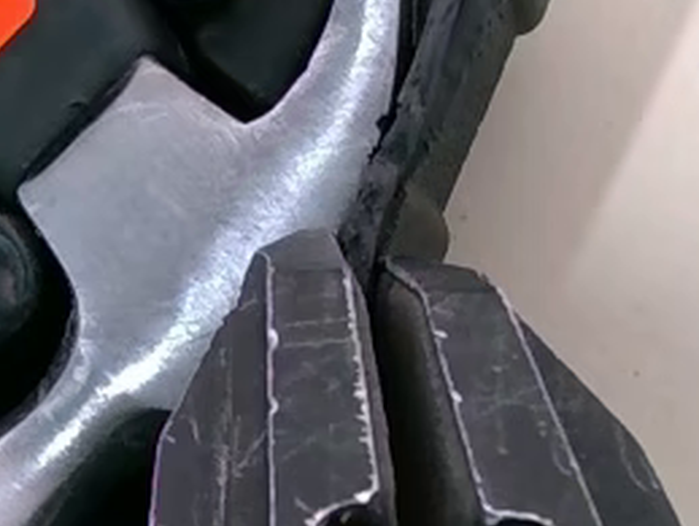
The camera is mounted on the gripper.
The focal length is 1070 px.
Input: For this image, is the camera closer to the spot at 373,481 or not, when compared with the spot at 651,79?
Output: yes
Input: depth from camera for the spot at 260,225
In cm, please.
Output: 9.6cm
Input: How far back from the lens is the spot at 403,360 in cm?
Output: 7.7cm
Input: For the spot at 427,427 and the spot at 592,173, which is farther from the camera?
Output: the spot at 592,173
Input: What is the distance between the camera and the spot at 605,249 in cm?
Output: 13.1cm
Input: Find the real distance, not the image one, between the spot at 605,249 and the spot at 373,481. In cm, please.
Output: 7.9cm
